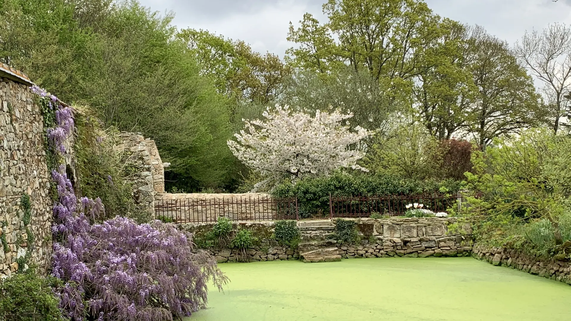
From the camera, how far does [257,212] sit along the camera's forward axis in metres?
12.7

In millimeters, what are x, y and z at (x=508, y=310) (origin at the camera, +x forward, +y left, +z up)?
(6488, -2964, -1999)

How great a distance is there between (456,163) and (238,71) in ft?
51.6

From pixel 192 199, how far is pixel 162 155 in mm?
6643

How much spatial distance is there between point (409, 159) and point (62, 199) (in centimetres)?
1175

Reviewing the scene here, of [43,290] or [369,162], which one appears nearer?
[43,290]

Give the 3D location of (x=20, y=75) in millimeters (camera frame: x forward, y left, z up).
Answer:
(5242, 2845, 909)

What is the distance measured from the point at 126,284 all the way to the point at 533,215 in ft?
23.4

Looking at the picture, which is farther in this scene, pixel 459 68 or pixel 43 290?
pixel 459 68

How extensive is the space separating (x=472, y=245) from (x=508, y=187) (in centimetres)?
352

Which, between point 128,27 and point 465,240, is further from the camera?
point 128,27

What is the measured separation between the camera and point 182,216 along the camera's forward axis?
12297 millimetres

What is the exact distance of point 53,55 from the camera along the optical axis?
15273 mm

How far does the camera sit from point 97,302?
212 inches

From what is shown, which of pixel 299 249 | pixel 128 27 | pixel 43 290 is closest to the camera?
pixel 43 290

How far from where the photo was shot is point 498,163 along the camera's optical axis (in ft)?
29.4

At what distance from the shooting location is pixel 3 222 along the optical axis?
4.71m

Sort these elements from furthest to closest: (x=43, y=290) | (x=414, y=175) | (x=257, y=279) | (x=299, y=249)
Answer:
1. (x=414, y=175)
2. (x=299, y=249)
3. (x=257, y=279)
4. (x=43, y=290)

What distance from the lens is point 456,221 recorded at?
10.9 m

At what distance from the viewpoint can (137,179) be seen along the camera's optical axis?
11.2 m

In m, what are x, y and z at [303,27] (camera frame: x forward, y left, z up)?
(25.16, -0.91, 6.86)

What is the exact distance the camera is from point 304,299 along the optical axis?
732 centimetres

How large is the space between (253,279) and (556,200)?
5.44 metres
